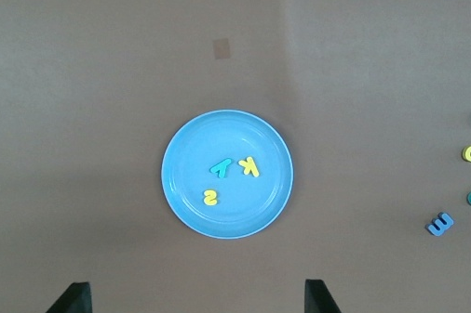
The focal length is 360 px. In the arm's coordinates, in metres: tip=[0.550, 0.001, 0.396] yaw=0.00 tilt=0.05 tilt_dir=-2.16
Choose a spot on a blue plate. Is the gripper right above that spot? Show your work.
Blue plate: at (226, 165)
Going straight down, the gripper lands at: (223, 158)
Offset right in the image ≈ 0.005 m
Offset up in the image ≈ -0.011 m
Image right, in the arm's axes = (cos(yaw), sin(yaw)) = (cos(0.00), sin(0.00)) = (1.000, 0.000)
Image up, in the arm's axes = (-sin(yaw), cos(yaw)) = (0.000, 1.000)
Move = offset right × image right + offset up × image up = 0.005 × (1.000, 0.000) + (-0.011) × (0.000, 1.000) = (0.005, -0.011) m
New position = tip + move = (0.550, 0.001) + (0.005, -0.011) = (0.555, -0.010) m
Distance to move = √(0.005² + (-0.011)²) = 0.012 m
Lined up (within 0.02 m)? 0.012 < 0.02, so yes
